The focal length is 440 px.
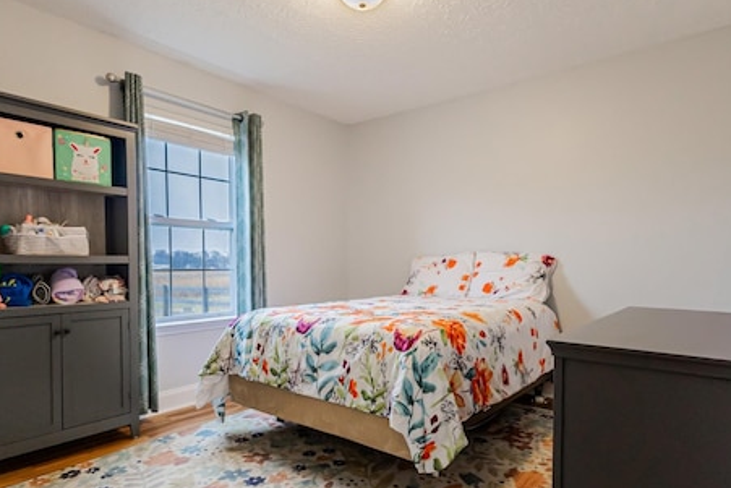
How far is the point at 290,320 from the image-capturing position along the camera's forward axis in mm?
2374

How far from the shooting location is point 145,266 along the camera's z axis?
288 centimetres

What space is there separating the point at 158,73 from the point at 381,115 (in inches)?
82.9

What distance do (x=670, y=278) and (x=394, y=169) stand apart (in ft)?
8.09

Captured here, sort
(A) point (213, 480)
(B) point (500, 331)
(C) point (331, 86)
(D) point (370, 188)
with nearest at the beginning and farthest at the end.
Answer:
(A) point (213, 480) → (B) point (500, 331) → (C) point (331, 86) → (D) point (370, 188)

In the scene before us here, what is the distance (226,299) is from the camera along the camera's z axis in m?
3.62

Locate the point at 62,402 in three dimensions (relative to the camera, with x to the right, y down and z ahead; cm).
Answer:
(-161, 85, 231)

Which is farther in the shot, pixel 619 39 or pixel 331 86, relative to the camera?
pixel 331 86

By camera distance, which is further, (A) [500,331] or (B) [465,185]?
(B) [465,185]

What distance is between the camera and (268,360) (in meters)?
2.36

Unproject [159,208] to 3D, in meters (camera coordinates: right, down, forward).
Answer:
(-1.50, -0.25, 3.22)

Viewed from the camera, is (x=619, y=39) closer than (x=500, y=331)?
No

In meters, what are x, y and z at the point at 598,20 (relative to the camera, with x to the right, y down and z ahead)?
(1.40, -1.34, 2.72)

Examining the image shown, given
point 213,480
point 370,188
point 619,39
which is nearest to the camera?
point 213,480

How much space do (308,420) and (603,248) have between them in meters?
2.43

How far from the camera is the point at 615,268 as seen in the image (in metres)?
3.18

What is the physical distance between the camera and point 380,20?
2.68 meters

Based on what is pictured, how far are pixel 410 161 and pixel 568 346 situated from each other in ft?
11.0

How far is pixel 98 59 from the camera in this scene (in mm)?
2842

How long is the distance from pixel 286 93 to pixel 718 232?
3333 mm

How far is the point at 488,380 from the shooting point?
86.5 inches

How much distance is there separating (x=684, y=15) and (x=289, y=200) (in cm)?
310

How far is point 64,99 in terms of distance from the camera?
2.69 m
